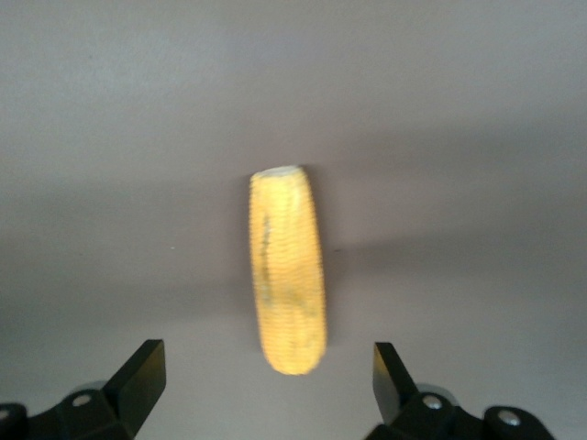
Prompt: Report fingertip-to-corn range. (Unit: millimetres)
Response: 77

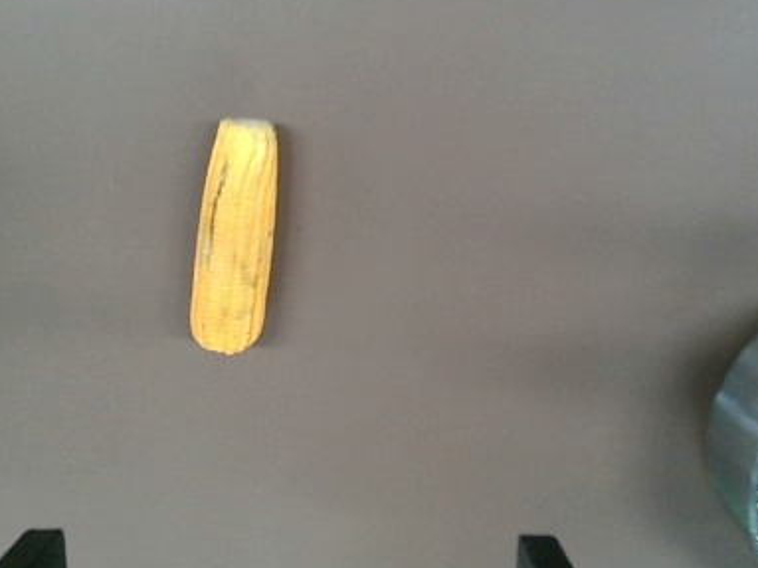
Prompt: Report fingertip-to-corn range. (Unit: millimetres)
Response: 341

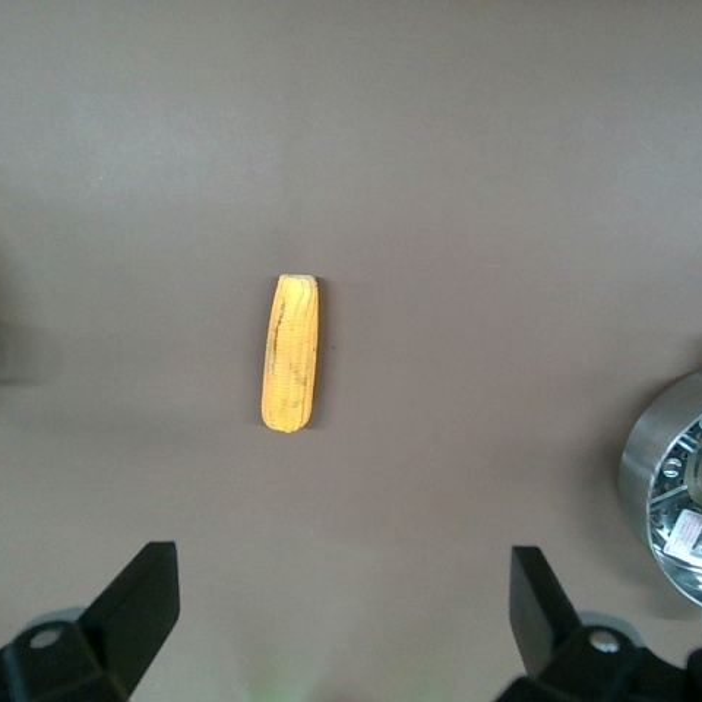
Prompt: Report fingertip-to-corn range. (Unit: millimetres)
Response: 391

